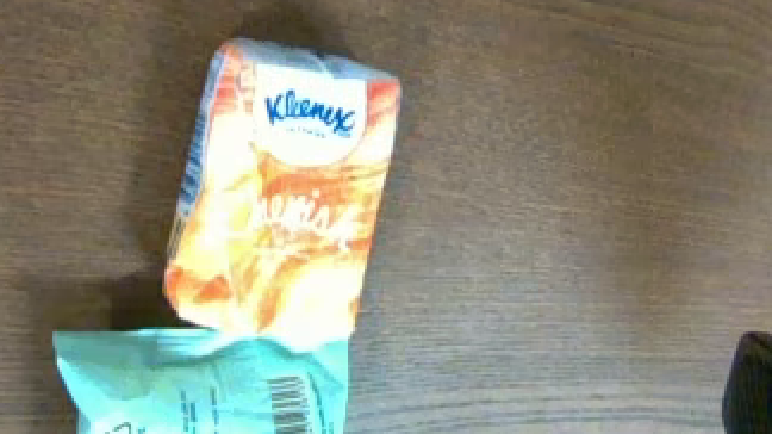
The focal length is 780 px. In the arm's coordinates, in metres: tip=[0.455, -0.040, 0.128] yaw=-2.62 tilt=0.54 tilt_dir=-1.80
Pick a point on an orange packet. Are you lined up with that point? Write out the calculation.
Orange packet: pixel (291, 144)
Spot straight below the gripper: (172, 200)
Gap right in the picture ≈ 0.030 m
Gap up in the picture ≈ 0.015 m
Picture right, in the arm's axes = (cos(yaw), sin(yaw)) = (cos(-2.62), sin(-2.62)) = (-0.867, -0.498)
Picture up, in the arm's axes = (-sin(yaw), cos(yaw)) = (0.498, -0.867)
Move = gap right × picture right + gap up × picture up = 0.030 × (-0.867, -0.498) + 0.015 × (0.498, -0.867) = (-0.019, -0.028) m
New position = tip + move = (0.455, -0.040) + (-0.019, -0.028) = (0.436, -0.068) m
Distance to move = √((-0.019)² + (-0.028)²) = 0.034 m
Lined up (within 0.02 m)? 0.034 ≥ 0.02, so no
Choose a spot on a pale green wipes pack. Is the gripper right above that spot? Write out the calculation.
Pale green wipes pack: pixel (213, 408)
Spot straight below the gripper: (172, 200)
Gap right in the picture ≈ 0.008 m
Gap up in the picture ≈ -0.054 m
Picture right, in the arm's axes = (cos(yaw), sin(yaw)) = (cos(-2.62), sin(-2.62)) = (-0.867, -0.498)
Picture up, in the arm's axes = (-sin(yaw), cos(yaw)) = (0.498, -0.867)
Move = gap right × picture right + gap up × picture up = 0.008 × (-0.867, -0.498) + (-0.054) × (0.498, -0.867) = (-0.034, 0.043) m
New position = tip + move = (0.455, -0.040) + (-0.034, 0.043) = (0.421, 0.003) m
Distance to move = √((-0.034)² + 0.043²) = 0.055 m
Lined up (within 0.02 m)? 0.055 ≥ 0.02, so no
